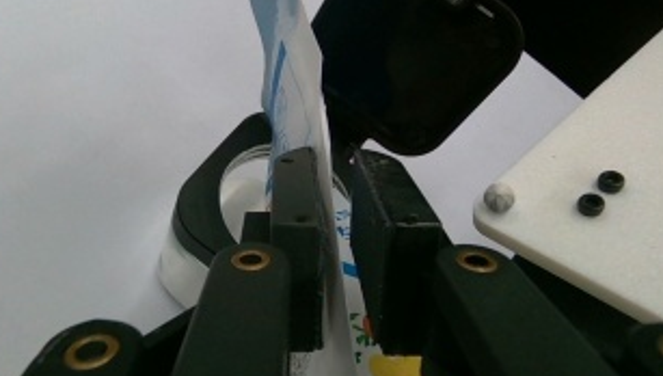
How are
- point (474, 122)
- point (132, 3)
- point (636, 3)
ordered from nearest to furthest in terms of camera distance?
point (132, 3)
point (474, 122)
point (636, 3)

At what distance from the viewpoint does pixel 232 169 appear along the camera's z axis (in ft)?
0.611

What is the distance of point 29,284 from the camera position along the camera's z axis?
0.669ft

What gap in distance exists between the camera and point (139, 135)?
0.263 m

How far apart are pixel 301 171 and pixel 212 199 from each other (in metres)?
0.084

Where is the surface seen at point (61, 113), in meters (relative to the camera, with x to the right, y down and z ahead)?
(-0.152, -0.042, 0.249)

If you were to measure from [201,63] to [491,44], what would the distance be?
0.198 meters

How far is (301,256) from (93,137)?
0.708 feet

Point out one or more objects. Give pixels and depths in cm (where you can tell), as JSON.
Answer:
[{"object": "lid", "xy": [413, 42], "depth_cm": 18.2}, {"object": "bag", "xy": [283, 61]}]

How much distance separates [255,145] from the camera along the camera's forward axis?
0.194 m

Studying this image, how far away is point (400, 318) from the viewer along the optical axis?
8.5cm

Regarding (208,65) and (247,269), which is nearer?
(247,269)

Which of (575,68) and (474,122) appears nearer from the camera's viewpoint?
(474,122)

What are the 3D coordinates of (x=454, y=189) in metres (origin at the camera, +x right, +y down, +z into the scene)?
(0.087, 0.001, 0.347)

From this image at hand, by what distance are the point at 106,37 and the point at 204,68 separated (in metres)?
0.063

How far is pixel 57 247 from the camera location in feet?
0.709

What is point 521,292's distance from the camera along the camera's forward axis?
0.069 m

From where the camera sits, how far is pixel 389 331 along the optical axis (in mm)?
85
